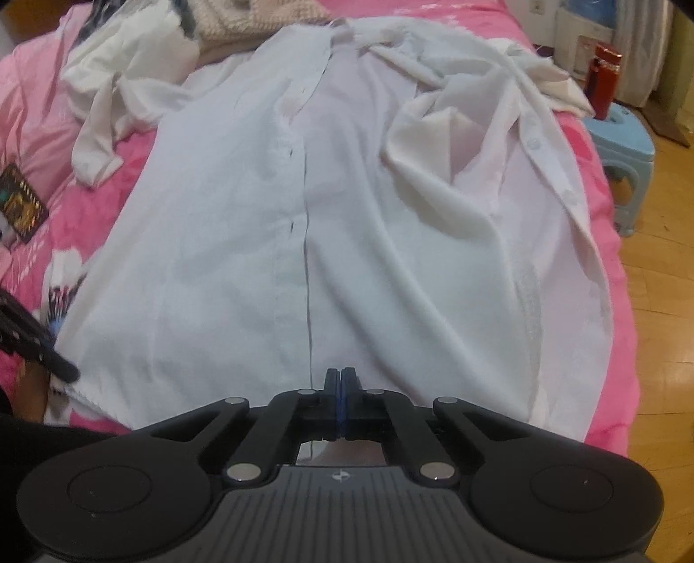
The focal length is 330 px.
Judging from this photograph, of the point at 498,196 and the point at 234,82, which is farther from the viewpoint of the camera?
the point at 234,82

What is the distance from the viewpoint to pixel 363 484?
0.053 meters

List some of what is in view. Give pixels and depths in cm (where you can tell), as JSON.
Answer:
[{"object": "white button shirt", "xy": [238, 241], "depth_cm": 23.3}, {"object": "dark printed packet", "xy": [20, 201]}, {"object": "red bottle", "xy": [605, 77]}, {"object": "blue stool", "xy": [623, 140]}, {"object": "beige knit", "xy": [254, 15]}]

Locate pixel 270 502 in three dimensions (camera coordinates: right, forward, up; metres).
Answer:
(-0.013, 0.046, -0.037)

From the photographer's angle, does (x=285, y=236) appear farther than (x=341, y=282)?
Yes

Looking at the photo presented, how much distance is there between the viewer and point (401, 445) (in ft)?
0.212

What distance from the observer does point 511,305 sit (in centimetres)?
14.4

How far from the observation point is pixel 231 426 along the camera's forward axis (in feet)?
0.235

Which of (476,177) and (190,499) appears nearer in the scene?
(190,499)

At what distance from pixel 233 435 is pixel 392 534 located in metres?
0.047

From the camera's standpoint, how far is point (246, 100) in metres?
0.356

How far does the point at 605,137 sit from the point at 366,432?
2.874ft

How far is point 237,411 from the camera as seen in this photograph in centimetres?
7.8

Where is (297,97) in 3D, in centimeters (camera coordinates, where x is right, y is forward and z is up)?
(-5.5, 33.4, 21.0)

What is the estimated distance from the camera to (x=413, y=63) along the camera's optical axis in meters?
0.299

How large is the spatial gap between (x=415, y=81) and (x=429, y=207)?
0.203m

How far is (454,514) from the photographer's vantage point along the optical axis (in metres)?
0.043

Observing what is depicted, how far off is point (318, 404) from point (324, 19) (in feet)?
2.137
